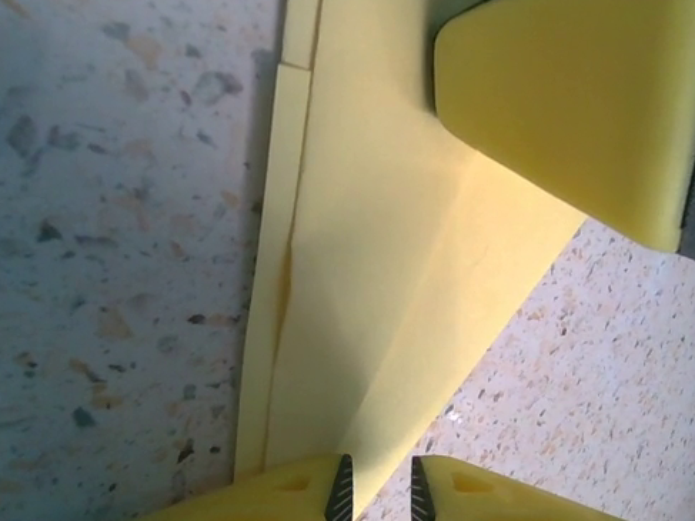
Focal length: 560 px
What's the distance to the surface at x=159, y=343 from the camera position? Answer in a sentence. The surface at x=159, y=343 sits about 0.070 m away.
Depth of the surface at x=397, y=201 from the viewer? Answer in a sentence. That's 0.088 m.
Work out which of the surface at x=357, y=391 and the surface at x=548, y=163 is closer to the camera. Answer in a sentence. The surface at x=548, y=163 sits closer.
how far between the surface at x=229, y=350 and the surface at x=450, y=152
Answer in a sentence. They're about 0.047 m apart.
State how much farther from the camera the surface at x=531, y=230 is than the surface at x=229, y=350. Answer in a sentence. The surface at x=531, y=230 is 0.036 m farther back.
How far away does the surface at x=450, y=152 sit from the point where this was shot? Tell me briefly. 0.091 m or so.
